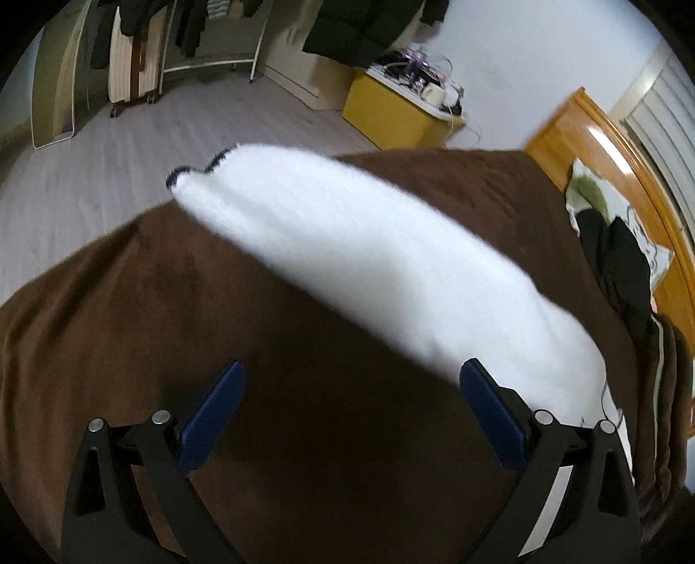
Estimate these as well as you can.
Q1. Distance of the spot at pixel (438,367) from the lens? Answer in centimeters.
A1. about 16.0 cm

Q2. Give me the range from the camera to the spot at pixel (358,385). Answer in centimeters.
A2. about 13.8 cm

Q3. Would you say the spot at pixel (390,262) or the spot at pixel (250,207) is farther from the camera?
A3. the spot at pixel (390,262)

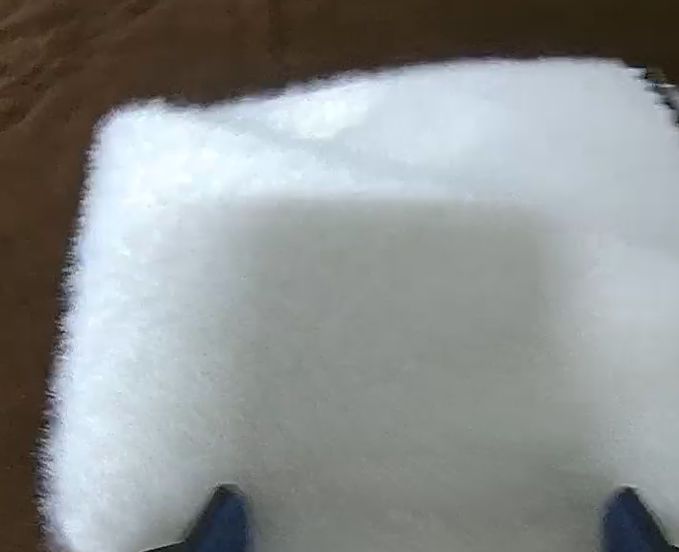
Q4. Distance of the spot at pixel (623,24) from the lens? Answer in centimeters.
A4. about 30.5 cm

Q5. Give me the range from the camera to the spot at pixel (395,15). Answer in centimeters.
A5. about 29.9 cm

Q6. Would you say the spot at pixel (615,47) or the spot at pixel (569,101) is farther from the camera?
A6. the spot at pixel (615,47)

